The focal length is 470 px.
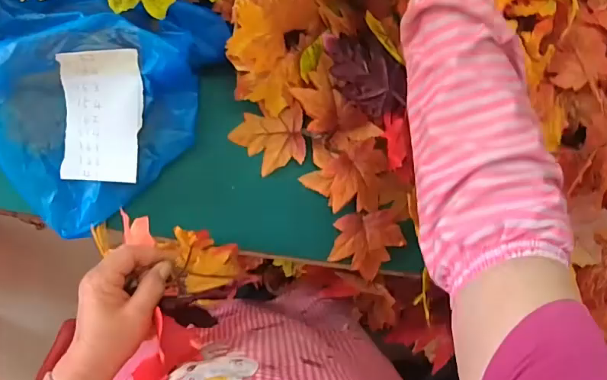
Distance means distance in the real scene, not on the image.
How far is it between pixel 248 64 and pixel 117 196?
0.655ft

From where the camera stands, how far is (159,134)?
0.481 m

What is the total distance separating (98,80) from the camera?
17.27 inches

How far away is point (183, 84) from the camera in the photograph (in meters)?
0.457

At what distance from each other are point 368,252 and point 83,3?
1.365ft

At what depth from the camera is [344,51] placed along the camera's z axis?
469mm

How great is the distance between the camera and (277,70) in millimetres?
485

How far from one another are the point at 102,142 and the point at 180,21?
150 mm

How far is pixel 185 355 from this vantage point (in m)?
0.368

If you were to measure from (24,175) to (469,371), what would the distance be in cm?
46.9

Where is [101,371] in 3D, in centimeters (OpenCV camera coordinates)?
(-16.0, 14.8, 33.5)

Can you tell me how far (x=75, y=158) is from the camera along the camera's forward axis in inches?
17.88

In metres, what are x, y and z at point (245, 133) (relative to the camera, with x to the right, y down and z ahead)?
(-0.064, -0.063, 0.520)

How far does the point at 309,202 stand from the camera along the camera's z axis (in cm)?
53.3

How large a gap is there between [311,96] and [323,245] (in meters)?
0.167

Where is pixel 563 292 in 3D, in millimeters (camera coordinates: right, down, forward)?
(168, 62, 262)

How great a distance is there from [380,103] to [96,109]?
0.295m

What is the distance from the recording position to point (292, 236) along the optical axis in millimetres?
532
